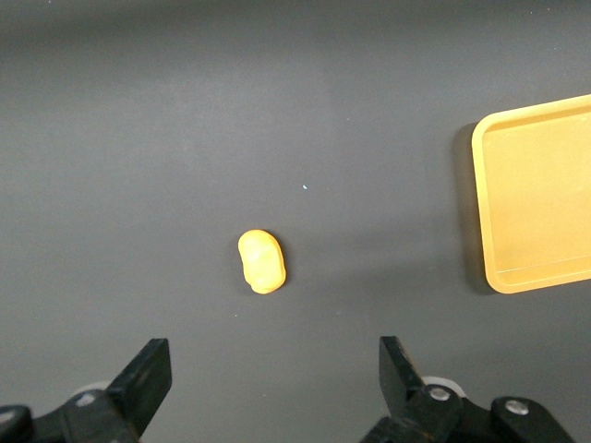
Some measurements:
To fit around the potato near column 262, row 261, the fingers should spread 5.9 cm.
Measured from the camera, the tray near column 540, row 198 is 51.9 cm away.
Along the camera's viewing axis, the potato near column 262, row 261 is 49.4 cm out.
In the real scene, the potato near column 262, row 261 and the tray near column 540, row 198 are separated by 41.4 cm, point to point.
